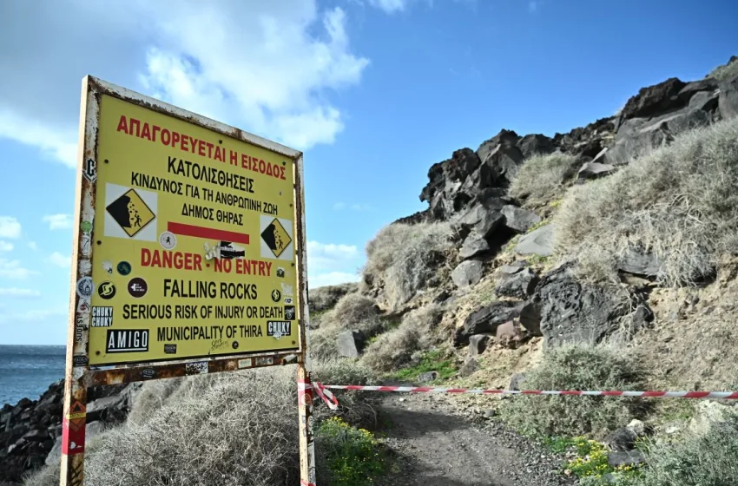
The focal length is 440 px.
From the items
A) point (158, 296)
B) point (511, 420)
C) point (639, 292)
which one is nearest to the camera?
point (158, 296)

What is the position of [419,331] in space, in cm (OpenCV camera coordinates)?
(142, 248, 1225)

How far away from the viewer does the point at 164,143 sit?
9.98 ft

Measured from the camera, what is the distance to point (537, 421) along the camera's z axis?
242 inches

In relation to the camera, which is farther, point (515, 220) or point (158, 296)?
point (515, 220)

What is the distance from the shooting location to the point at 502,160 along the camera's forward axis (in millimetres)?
19094

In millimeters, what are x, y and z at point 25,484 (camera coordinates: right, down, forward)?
(-5787, 4075, 7410)

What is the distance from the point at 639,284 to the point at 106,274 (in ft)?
27.4

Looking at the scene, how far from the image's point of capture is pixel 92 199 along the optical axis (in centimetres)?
259

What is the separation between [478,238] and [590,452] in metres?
9.56

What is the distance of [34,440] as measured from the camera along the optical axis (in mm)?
13883

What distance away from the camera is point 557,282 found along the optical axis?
8766 millimetres

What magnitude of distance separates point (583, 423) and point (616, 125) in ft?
50.2

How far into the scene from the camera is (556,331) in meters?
8.25

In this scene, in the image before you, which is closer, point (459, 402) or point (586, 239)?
point (459, 402)

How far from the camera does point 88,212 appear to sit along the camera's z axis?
257cm

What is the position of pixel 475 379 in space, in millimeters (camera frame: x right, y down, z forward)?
(2156, 2772, 8914)

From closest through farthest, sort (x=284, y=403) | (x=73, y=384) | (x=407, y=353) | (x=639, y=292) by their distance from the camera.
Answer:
(x=73, y=384) < (x=284, y=403) < (x=639, y=292) < (x=407, y=353)

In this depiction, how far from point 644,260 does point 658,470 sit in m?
5.15

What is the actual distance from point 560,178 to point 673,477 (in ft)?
43.2

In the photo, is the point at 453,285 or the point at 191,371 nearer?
the point at 191,371

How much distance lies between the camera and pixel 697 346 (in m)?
6.09

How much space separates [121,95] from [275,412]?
3354 millimetres
